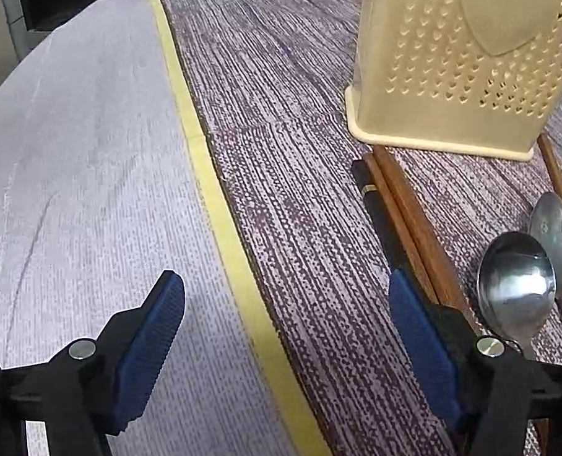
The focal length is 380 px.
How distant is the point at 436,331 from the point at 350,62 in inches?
9.62

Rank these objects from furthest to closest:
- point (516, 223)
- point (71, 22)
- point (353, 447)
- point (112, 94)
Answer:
point (71, 22), point (112, 94), point (516, 223), point (353, 447)

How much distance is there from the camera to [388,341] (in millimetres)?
141

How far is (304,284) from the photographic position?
0.156 metres

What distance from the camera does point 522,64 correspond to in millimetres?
160

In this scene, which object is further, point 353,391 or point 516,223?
point 516,223

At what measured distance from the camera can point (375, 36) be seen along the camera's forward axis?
16.4 centimetres

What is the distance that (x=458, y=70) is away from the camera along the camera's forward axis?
0.170 meters

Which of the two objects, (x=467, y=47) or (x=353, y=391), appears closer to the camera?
(x=353, y=391)

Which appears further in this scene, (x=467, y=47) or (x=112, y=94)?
(x=112, y=94)

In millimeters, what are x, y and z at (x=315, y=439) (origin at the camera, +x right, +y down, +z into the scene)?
(12, 74, 117)

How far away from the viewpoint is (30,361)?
123 mm

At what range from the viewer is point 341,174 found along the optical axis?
0.643 ft

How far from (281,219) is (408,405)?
0.323 feet

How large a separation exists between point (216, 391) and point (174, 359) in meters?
0.020

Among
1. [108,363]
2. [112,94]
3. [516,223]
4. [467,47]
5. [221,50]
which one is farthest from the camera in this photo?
[221,50]

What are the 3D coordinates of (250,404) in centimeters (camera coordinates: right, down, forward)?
(-1.1, 6.3, 12.4)

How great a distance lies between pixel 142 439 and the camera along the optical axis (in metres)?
0.113

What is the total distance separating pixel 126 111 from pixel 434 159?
0.634 ft

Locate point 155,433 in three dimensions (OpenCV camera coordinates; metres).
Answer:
(-0.043, 0.074, 0.115)

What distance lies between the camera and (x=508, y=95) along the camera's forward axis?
0.580 ft

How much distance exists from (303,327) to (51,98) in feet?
0.780

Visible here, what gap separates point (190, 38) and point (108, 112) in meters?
0.116
